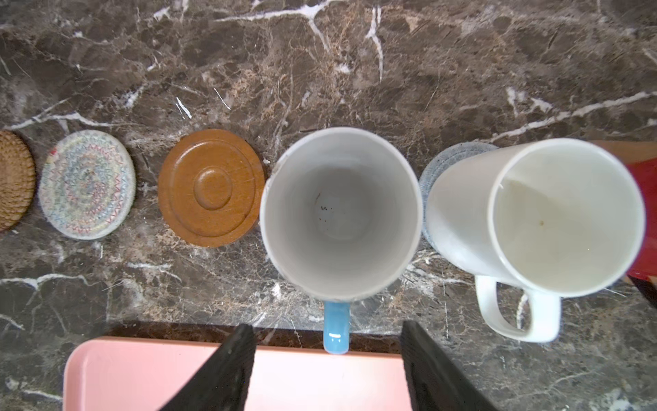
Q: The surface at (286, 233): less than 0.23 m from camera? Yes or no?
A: yes
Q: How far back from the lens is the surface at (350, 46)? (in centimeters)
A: Estimated at 23.3 cm.
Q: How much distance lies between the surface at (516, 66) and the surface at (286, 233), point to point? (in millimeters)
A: It's about 262 mm.
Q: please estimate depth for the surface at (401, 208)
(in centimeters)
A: About 13.0 cm from the camera.
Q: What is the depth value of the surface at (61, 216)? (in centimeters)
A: That's 24.0 cm.
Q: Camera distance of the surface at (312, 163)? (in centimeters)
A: The depth is 14.6 cm.
